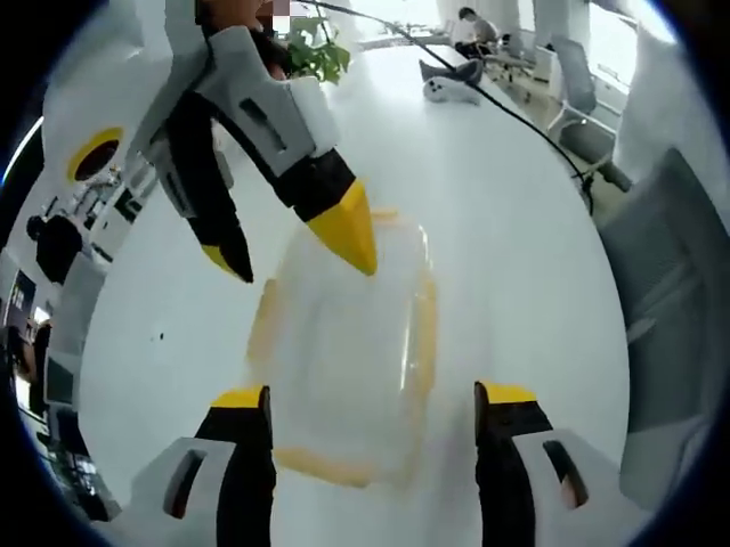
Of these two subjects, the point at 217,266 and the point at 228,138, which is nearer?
the point at 217,266

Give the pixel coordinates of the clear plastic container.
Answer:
[349,353]

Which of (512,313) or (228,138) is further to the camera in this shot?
(228,138)

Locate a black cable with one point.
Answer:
(537,130)

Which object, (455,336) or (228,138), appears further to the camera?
(228,138)

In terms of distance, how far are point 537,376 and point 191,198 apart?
0.28m

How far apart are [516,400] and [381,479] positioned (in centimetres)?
13.8

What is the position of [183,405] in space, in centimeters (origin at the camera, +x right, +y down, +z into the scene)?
(-22.8, 15.8, 19.4)

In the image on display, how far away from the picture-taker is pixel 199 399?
0.20 metres

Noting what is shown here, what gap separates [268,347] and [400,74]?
33.27 inches

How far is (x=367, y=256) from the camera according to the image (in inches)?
4.26

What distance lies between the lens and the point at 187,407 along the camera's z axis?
19.2 cm

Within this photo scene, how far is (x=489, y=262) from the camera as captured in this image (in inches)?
8.52

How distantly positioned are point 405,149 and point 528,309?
0.28 m

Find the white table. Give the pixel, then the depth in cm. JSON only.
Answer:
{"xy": [503, 217], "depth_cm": 24.0}

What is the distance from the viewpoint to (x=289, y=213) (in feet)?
1.00

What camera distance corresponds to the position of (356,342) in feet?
0.67

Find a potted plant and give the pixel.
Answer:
(314, 51)

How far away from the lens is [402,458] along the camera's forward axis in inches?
5.83

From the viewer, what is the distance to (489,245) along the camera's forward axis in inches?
8.89

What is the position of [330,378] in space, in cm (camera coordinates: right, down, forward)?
(-3.5, 8.9, 19.2)
